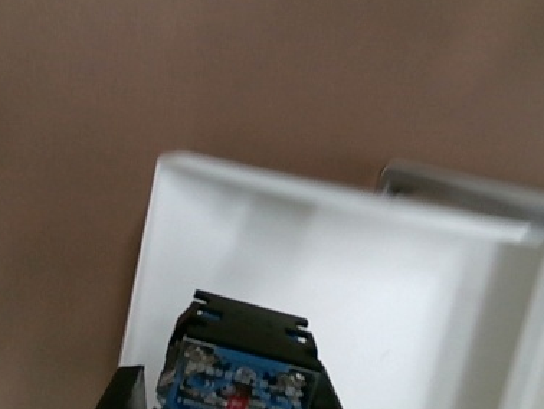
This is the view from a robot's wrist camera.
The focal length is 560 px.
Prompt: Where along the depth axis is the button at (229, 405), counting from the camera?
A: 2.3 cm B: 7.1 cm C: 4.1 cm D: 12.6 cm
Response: D

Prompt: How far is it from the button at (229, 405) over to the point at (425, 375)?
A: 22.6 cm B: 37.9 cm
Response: A

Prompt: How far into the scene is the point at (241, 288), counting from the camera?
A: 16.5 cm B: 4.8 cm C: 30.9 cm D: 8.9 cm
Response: C

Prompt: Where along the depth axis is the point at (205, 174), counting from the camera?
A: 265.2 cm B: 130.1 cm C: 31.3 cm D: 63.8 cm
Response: C

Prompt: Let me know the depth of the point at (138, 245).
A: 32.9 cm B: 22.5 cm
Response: A

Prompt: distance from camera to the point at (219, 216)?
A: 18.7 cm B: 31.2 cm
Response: B

